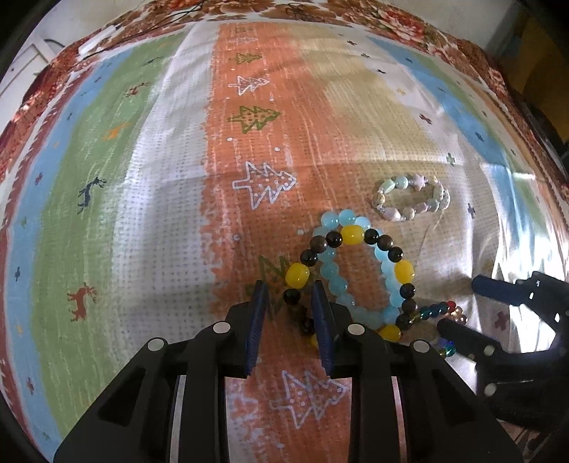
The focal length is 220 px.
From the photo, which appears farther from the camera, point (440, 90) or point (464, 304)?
point (440, 90)

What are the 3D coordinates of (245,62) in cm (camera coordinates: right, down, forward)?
(-5.2, -20.9, 20.2)

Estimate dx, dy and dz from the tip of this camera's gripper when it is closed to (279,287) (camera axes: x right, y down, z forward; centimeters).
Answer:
(-0.4, -0.6, -1.3)

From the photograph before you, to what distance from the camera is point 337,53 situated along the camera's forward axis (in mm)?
238

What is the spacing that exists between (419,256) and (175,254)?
15.9 cm

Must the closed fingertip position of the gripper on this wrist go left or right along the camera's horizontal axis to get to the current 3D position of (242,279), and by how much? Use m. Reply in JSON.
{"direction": "left", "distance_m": 0.025}

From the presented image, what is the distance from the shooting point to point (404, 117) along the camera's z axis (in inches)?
7.39

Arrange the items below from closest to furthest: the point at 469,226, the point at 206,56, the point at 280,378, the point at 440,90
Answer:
the point at 280,378
the point at 469,226
the point at 206,56
the point at 440,90

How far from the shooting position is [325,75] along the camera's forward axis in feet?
0.667

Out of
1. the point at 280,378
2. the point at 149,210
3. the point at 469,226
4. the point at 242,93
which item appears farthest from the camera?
the point at 242,93

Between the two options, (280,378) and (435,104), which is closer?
(280,378)

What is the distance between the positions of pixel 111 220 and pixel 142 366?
4.46 inches

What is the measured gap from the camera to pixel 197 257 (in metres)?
0.116

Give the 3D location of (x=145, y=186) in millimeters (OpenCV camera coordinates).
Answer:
(-101, -34, 129)

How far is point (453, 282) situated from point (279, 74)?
263mm

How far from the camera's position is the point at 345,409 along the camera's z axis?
94mm

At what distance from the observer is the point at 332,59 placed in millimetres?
225

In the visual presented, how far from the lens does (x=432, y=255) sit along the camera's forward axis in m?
0.135

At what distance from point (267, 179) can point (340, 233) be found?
6.0 centimetres

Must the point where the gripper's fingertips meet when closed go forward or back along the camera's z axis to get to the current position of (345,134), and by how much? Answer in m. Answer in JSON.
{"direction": "forward", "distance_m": 0.036}

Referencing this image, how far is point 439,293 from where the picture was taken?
0.414 ft

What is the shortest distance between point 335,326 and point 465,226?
0.161m

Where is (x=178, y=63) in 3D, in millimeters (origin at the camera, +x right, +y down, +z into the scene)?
(-146, -228, 196)

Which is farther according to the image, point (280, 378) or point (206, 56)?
point (206, 56)

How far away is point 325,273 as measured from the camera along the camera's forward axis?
4.83 inches

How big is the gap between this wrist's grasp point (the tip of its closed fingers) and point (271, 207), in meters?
0.053

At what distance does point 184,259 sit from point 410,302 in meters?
0.134
